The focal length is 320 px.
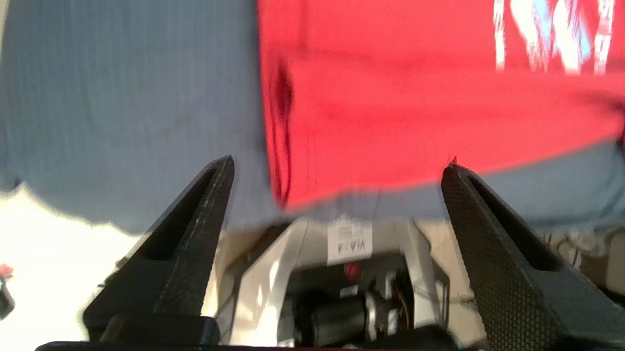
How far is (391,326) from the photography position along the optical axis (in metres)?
0.758

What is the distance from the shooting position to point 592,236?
1.178 meters

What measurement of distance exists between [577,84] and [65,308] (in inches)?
37.76

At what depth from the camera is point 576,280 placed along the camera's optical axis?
0.238ft

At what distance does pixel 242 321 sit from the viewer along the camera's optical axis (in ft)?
1.913

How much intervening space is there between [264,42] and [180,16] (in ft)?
0.169

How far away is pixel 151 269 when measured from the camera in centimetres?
7.4

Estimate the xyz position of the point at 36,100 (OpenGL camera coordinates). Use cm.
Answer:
(-16.2, 4.6, -18.4)

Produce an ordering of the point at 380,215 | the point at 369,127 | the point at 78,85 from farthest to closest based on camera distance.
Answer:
the point at 380,215, the point at 369,127, the point at 78,85

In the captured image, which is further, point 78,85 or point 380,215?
point 380,215

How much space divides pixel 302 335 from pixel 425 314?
27.7cm

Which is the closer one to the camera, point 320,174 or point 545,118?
point 320,174

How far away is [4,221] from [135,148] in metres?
0.651

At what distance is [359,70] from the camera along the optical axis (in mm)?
225

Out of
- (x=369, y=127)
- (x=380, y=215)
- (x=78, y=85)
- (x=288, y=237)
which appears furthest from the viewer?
(x=288, y=237)

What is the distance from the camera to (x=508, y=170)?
319 millimetres

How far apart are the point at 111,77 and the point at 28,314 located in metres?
0.754

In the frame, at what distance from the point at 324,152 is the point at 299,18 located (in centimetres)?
8.9

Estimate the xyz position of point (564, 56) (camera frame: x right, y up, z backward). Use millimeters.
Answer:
(244, 119, -306)

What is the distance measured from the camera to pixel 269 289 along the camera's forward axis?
0.582 meters

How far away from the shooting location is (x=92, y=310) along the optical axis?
0.064 m

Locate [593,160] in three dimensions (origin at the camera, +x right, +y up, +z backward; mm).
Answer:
(319, 22, -358)

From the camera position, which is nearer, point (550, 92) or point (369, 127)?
point (369, 127)
